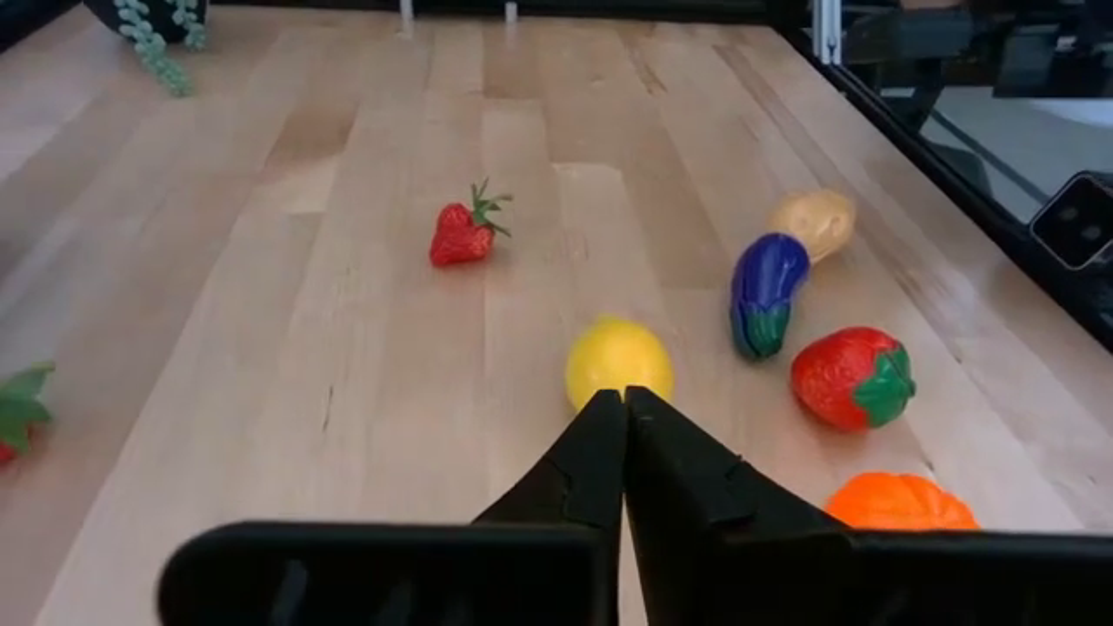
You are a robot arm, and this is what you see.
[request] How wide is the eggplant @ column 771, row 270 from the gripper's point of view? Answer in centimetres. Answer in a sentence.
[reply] To grasp the eggplant @ column 771, row 270, the gripper must open about 2.9 cm.
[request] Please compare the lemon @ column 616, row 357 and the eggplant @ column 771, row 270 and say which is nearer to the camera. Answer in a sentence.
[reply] The nearer to the camera, of the lemon @ column 616, row 357 and the eggplant @ column 771, row 270, is the lemon.
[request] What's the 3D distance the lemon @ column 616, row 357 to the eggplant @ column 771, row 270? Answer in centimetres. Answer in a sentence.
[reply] Going straight from the lemon @ column 616, row 357 to the eggplant @ column 771, row 270 covers 10.9 cm.
